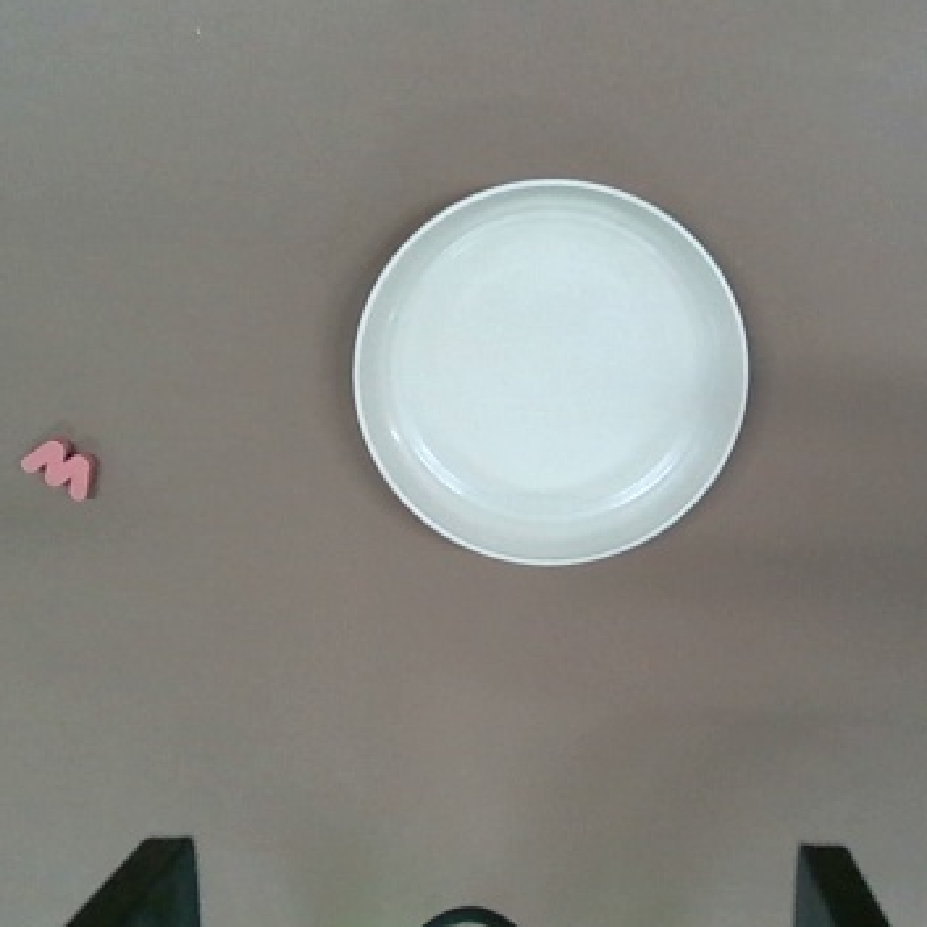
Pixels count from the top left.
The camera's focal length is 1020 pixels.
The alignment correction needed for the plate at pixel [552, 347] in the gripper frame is 0.4 centimeters right and 9.4 centimeters up.
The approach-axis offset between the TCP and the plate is 37.3 centimeters.
